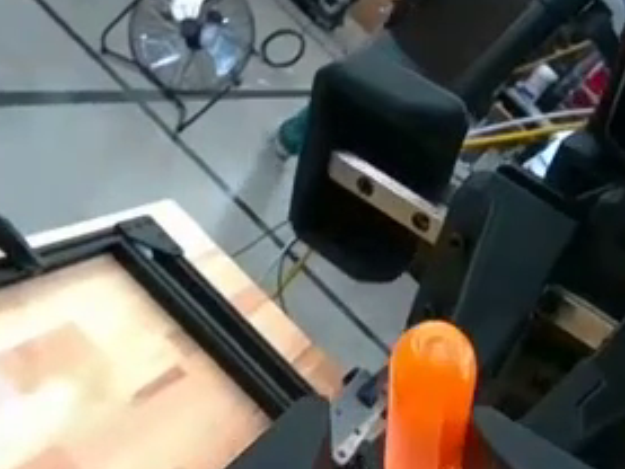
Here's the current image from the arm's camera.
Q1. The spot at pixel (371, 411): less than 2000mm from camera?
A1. yes

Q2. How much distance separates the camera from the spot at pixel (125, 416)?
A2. Roughly 611mm from the viewpoint.

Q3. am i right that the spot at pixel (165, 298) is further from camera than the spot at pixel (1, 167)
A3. no

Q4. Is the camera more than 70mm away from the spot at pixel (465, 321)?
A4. yes

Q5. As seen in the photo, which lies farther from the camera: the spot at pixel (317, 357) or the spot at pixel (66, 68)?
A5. Looks like the spot at pixel (66, 68).

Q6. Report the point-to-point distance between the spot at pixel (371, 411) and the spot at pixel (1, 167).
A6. Looks like 1804mm.

